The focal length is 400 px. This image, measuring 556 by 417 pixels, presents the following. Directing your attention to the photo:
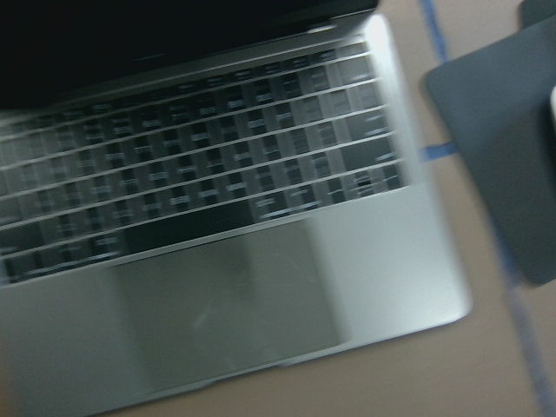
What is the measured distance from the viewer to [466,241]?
274mm

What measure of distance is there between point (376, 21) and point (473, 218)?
0.490ft

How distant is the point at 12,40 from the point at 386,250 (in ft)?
0.805

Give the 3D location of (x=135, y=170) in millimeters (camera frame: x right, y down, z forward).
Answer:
(-94, -26, 266)

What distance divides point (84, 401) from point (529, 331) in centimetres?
30.0

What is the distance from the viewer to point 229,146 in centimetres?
26.8

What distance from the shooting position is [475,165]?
0.276m

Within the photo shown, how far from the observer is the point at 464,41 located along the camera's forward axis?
281 mm

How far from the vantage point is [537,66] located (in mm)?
279

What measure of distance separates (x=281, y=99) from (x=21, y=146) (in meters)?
0.176

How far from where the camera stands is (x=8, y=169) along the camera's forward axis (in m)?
0.266

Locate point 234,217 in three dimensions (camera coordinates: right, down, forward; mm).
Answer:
(-29, 4, 267)

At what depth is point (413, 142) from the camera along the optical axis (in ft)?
0.891

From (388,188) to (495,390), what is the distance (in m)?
0.154

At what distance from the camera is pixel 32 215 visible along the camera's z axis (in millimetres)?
265

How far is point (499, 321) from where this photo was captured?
10.73 inches

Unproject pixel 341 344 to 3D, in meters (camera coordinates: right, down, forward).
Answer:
(0.042, 0.088, 0.267)

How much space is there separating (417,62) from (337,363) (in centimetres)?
21.2
